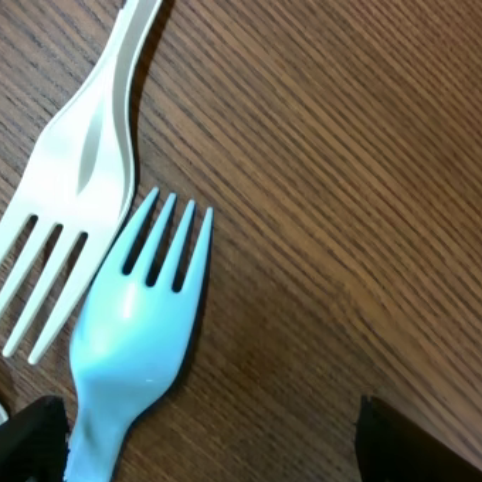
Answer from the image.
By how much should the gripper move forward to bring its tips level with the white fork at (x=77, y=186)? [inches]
1.5 inches.

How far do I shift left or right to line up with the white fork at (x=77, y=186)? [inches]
Left by 1.3 inches.

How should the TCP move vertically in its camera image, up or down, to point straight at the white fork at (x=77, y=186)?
Up.

